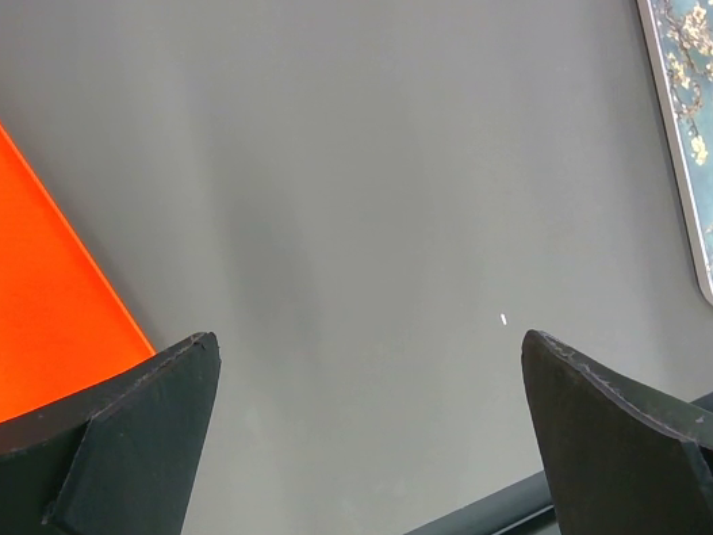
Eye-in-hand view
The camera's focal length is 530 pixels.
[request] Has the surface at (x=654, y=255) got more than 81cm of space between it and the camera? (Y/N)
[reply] N.
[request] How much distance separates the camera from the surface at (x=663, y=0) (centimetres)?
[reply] Looks like 46.1cm.
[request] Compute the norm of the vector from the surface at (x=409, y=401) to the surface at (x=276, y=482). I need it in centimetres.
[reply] Best guess: 9.8cm.
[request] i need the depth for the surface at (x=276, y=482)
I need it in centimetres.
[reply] Close to 31.1cm.
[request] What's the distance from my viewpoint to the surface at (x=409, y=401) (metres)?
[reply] It's 0.348m away.
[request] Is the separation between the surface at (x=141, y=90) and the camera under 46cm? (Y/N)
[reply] Y.
